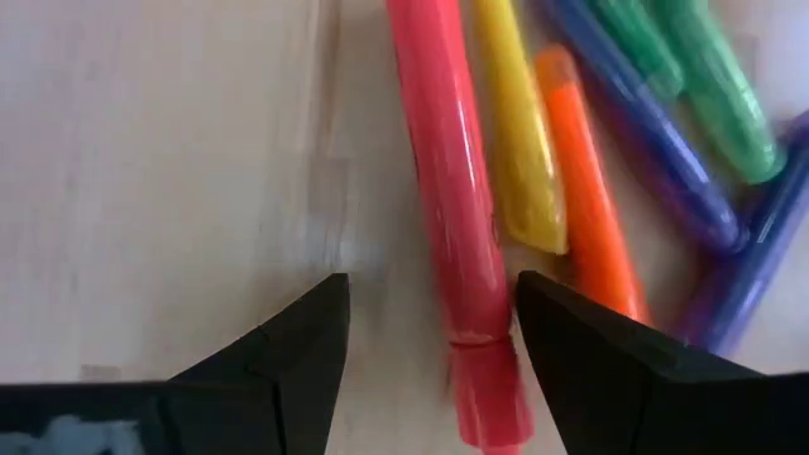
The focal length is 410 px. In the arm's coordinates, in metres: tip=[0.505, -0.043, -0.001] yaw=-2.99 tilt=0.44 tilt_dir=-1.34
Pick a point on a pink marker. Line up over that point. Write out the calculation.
Pink marker: at (456, 240)
Spot straight below the gripper: (441, 293)
Offset right in the image ≈ 0.003 m
Offset up in the image ≈ 0.014 m
Image right, in the arm's axes = (cos(yaw), sin(yaw)) = (cos(-2.99), sin(-2.99)) = (-0.989, -0.151)
Image up, in the arm's axes = (-sin(yaw), cos(yaw)) = (0.151, -0.989)
Move = offset right × image right + offset up × image up = 0.003 × (-0.989, -0.151) + 0.014 × (0.151, -0.989) = (-0.001, -0.014) m
Target = tip + move = (0.505, -0.043) + (-0.001, -0.014) = (0.504, -0.057) m
Distance to move = √((-0.001)² + (-0.014)²) = 0.014 m
Lined up to begin with (within 0.02 m)? 0.014 < 0.02, so yes
